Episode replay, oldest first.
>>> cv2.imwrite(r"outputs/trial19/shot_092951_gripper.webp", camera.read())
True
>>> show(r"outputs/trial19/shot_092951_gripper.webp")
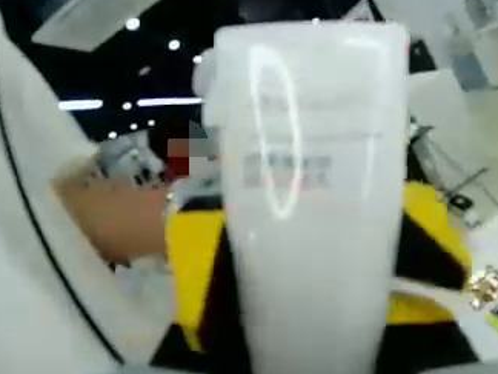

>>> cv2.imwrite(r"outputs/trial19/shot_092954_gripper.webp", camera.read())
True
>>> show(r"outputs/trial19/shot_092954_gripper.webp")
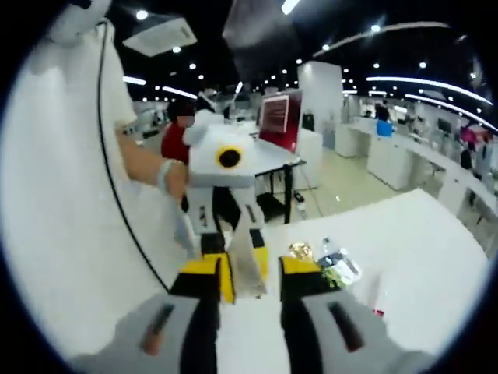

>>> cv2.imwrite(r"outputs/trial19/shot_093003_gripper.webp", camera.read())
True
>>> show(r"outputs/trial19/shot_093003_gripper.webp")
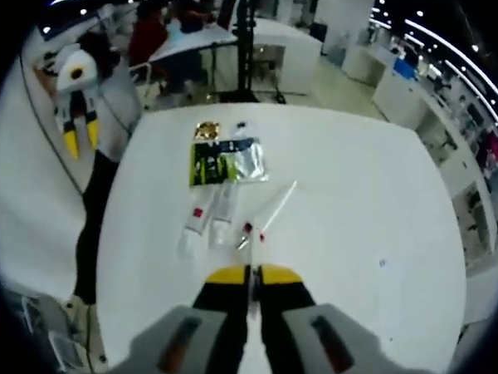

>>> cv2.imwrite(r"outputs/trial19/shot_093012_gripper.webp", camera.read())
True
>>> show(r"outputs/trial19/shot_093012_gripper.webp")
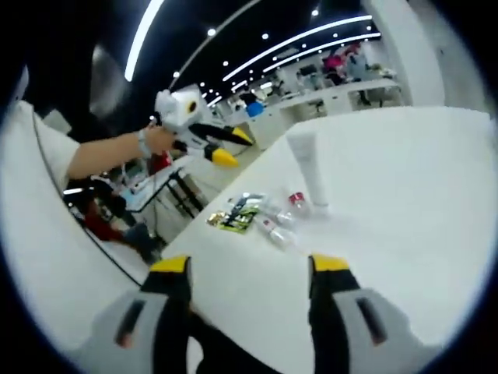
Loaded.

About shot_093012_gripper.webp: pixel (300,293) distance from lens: 0.21 m.
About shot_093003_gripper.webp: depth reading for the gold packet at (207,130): 0.42 m.
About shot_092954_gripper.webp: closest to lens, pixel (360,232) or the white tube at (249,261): The white tube at (249,261).
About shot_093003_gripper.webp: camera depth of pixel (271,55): 1.51 m.
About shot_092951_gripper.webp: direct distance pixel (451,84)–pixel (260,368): 2.08 m.
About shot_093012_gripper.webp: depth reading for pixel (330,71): 3.15 m.
